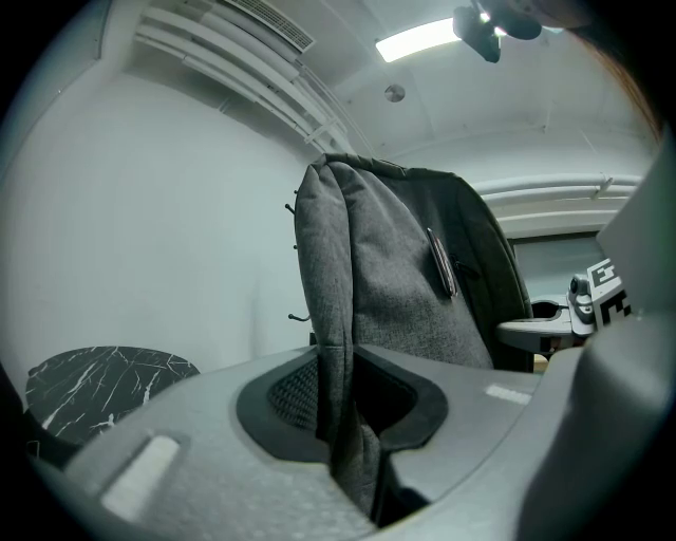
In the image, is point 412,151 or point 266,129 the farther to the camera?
point 412,151

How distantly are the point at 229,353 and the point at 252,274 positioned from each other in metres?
0.623

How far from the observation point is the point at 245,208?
3.722 ft

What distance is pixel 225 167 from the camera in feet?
3.197

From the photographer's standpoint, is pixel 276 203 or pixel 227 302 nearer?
pixel 227 302

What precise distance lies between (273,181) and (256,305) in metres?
1.144

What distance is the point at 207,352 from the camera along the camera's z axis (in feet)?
2.682

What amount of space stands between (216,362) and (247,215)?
113.4 cm

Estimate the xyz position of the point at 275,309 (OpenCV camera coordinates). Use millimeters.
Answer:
(-548, 350, 1296)

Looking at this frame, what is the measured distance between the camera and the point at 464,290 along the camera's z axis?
0.157 metres

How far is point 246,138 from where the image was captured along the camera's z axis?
1.091 m

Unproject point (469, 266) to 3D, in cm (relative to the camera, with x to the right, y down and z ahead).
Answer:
(15.9, -0.2, 16.2)

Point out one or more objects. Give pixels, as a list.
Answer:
- grey fabric (349, 424)

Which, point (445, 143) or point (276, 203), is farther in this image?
point (445, 143)

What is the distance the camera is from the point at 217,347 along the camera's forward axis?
0.878 meters

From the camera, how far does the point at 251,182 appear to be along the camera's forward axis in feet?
3.845

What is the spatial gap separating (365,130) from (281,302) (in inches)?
94.54

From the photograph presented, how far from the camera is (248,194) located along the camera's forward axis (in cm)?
115.3
